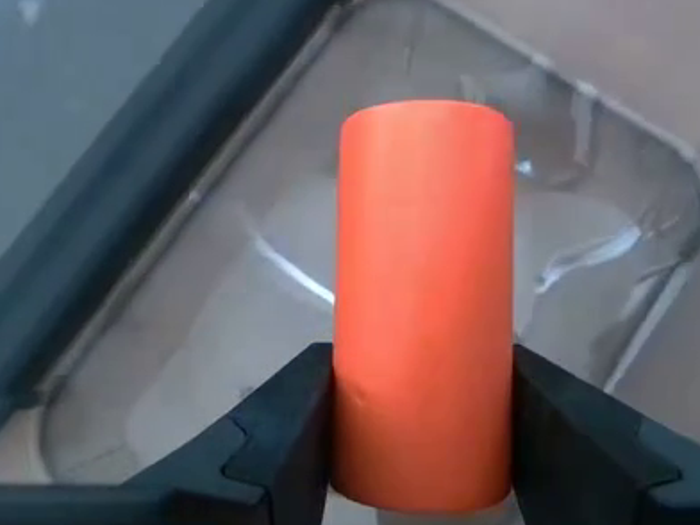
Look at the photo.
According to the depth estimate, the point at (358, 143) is 9 cm from the camera.
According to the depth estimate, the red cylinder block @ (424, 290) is 9 cm from the camera.
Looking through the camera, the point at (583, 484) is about 7 cm away.
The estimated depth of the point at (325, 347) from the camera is 10 cm.
